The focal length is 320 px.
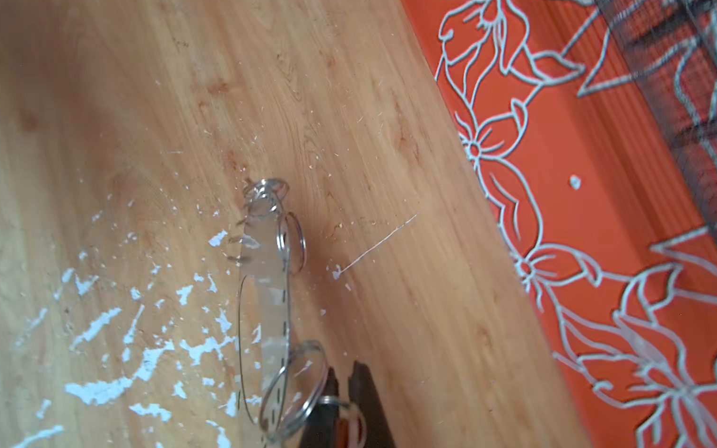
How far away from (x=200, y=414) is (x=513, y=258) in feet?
1.884

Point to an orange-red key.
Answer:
(343, 432)

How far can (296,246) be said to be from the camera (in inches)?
14.31

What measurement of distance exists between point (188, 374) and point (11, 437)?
0.354 ft

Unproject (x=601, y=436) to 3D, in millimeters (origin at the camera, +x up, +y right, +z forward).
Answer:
(-358, 440, 616)

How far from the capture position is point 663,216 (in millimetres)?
464

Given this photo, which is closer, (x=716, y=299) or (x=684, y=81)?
(x=684, y=81)

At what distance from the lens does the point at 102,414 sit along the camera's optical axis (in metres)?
0.240

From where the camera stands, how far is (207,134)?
0.335 meters

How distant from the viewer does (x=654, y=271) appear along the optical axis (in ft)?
1.610

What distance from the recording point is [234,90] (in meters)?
0.367

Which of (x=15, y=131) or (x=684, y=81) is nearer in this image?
(x=15, y=131)

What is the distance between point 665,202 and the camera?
18.03 inches

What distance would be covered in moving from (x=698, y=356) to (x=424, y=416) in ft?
1.367

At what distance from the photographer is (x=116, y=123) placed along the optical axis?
288 millimetres

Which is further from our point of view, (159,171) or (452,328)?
(452,328)

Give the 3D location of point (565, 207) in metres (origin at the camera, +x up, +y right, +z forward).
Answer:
(0.027, 0.350, 0.549)

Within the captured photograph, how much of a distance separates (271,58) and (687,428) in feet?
2.618
